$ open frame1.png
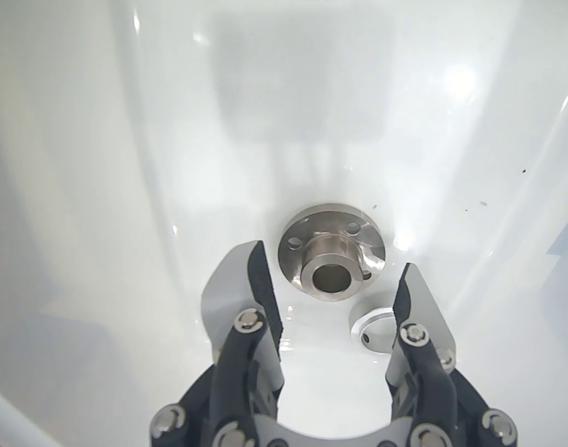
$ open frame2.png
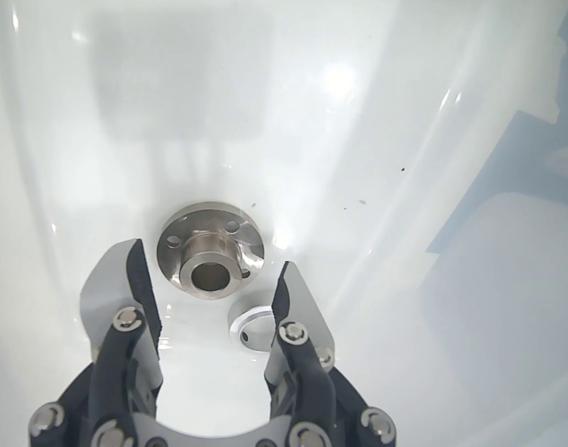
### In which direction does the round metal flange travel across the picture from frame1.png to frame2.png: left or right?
left

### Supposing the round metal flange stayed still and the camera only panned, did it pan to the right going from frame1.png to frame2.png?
yes

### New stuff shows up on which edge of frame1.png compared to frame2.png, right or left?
left

